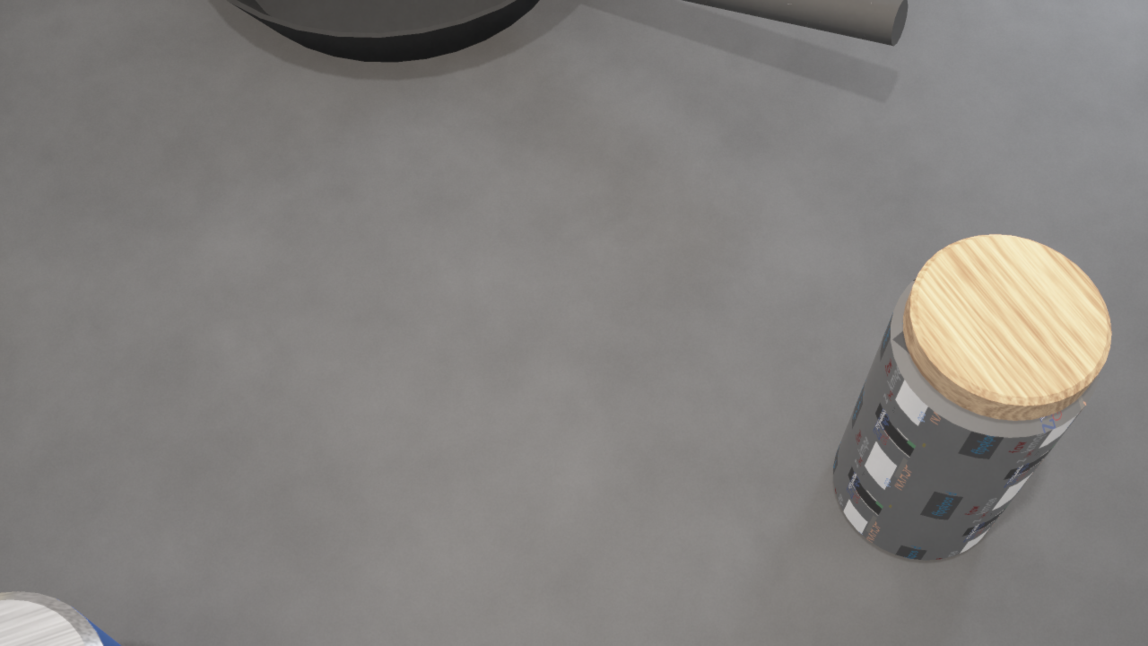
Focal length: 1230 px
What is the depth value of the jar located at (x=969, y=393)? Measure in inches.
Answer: About 15.4 inches.
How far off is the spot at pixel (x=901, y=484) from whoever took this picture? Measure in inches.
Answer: 18.1 inches or so.
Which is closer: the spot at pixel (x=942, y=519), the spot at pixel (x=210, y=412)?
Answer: The spot at pixel (x=942, y=519), I think.
